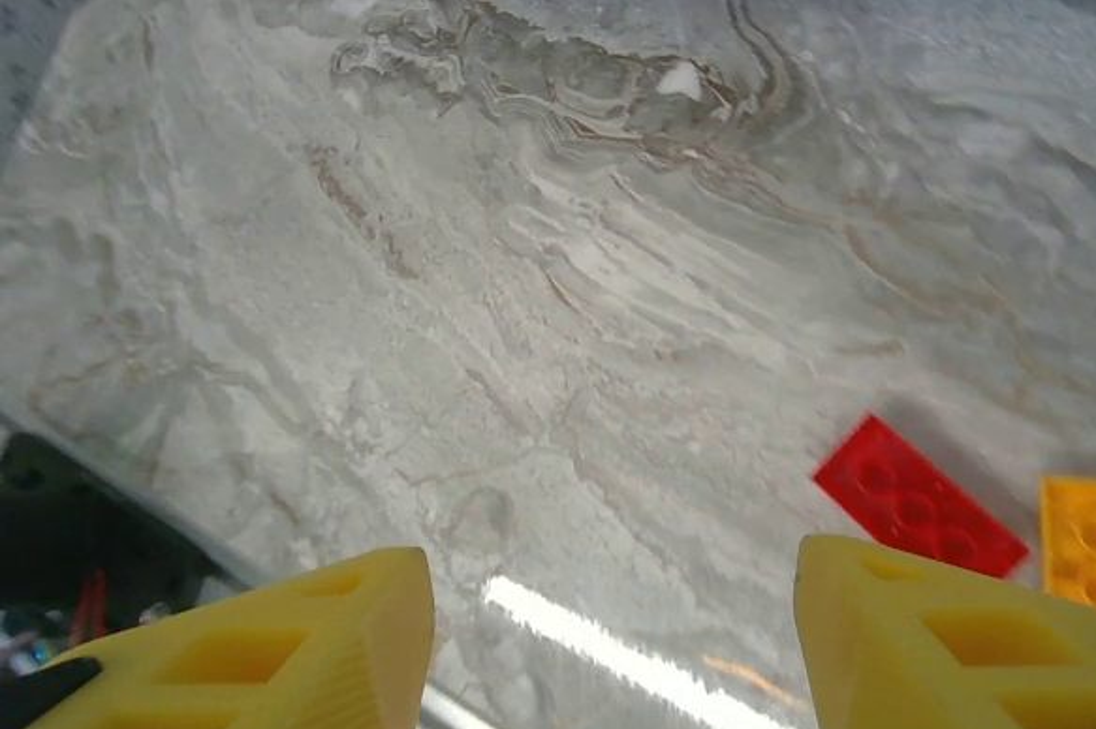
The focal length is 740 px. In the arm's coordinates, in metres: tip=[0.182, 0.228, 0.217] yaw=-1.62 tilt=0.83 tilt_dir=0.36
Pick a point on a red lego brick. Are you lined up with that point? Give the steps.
Red lego brick: pixel (888, 485)
Going straight down, the gripper lands at: (834, 537)
Offset right in the picture ≈ 0.022 m
Offset up in the picture ≈ 0.016 m
Picture right, in the arm's axes = (cos(yaw), sin(yaw)) = (cos(-1.62), sin(-1.62)) = (-0.049, -0.999)
Picture up, in the arm's axes = (-sin(yaw), cos(yaw)) = (0.999, -0.049)
Move = offset right · picture right + offset up · picture up = 0.022 · (-0.049, -0.999) + 0.016 · (0.999, -0.049) = (0.015, -0.023) m
New position = tip + move = (0.182, 0.228) + (0.015, -0.023) = (0.197, 0.205) m
Length of the move = √(0.015² + (-0.023)²) = 0.027 m
Lined up (within 0.02 m)? 0.027 ≥ 0.02, so no
